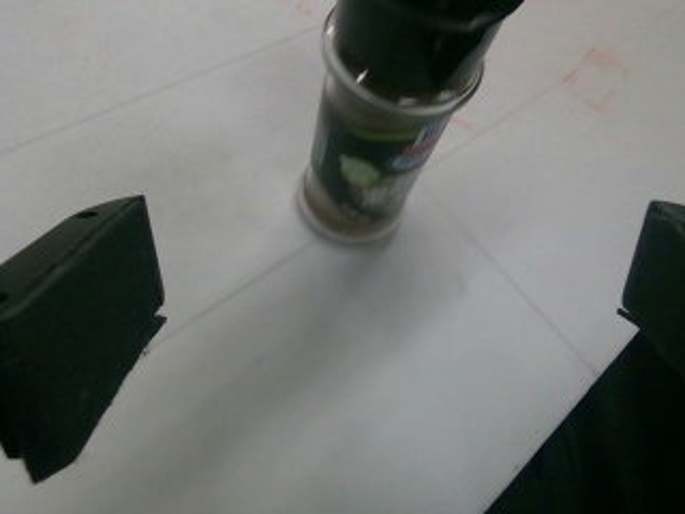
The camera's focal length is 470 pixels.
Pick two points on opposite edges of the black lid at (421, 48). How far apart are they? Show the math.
Physical size ≈ 3.5 cm
Edges: (337, 48), (486, 48)
Apparent size = 486 − 337 = 149 px
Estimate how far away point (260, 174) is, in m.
0.18
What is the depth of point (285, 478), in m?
0.14
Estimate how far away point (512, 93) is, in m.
0.23
